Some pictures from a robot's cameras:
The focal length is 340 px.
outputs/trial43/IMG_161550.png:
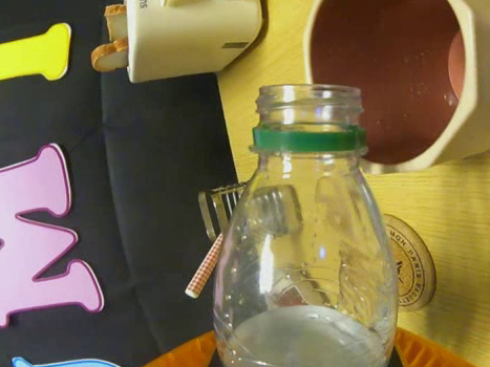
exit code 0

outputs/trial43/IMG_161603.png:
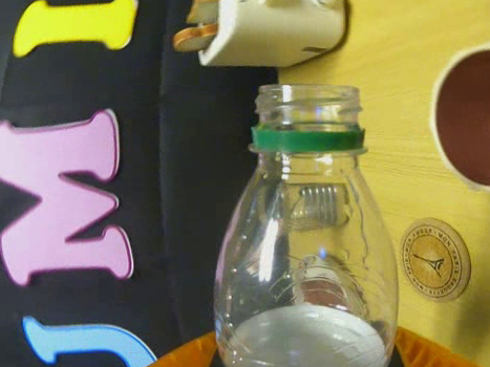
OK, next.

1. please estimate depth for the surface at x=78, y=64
0.639 m
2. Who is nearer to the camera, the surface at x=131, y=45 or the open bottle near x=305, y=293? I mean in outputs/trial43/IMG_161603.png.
the open bottle near x=305, y=293
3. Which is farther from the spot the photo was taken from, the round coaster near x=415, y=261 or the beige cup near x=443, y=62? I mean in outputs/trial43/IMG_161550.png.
the round coaster
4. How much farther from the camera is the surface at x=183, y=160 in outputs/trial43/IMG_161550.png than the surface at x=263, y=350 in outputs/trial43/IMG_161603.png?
0.570 m
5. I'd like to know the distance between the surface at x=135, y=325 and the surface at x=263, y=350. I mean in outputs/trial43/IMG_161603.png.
0.663 m
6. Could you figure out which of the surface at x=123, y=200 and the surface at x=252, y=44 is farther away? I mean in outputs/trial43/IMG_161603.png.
the surface at x=123, y=200
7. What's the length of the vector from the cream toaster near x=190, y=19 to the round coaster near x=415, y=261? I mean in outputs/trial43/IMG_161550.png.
0.346 m
